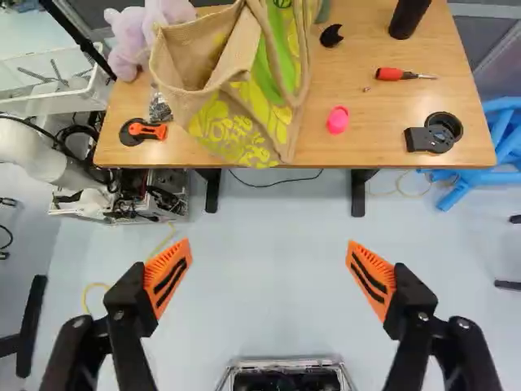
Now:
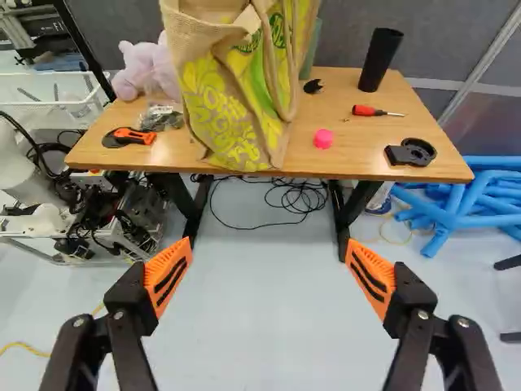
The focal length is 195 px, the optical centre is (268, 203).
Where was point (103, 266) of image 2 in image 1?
[147, 224]
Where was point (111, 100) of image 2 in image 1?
[112, 78]
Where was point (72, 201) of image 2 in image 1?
[107, 181]
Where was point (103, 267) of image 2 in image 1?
[147, 224]
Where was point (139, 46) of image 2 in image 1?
[126, 13]
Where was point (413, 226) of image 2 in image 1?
[434, 177]
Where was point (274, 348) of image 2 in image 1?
[290, 284]
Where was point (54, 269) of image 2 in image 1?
[107, 228]
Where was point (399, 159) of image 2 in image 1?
[417, 146]
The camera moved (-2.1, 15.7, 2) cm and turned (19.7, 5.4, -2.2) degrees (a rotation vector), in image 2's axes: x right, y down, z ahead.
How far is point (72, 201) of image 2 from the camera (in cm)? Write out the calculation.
In image 1: (107, 181)
Lens distortion: small
Without the rotation = (107, 181) rotated by (-19.7, -5.4, 2.2) degrees = (70, 243)
Parallax in y = 243 - 201 = 42 px
Pixels from centre = 243 - 203 = 40 px
Depth = (focal length × move down - pixels from centre × move ahead) / parallax = (195 × 15.7 - 40 × 2) / 42 = (3061.5 - 80) / 42 = 2981.5 / 42 = 71.0 cm
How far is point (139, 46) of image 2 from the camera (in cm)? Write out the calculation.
In image 1: (126, 13)
Lens distortion: too large to triangulate
Estimated depth ≈ 60.2 cm
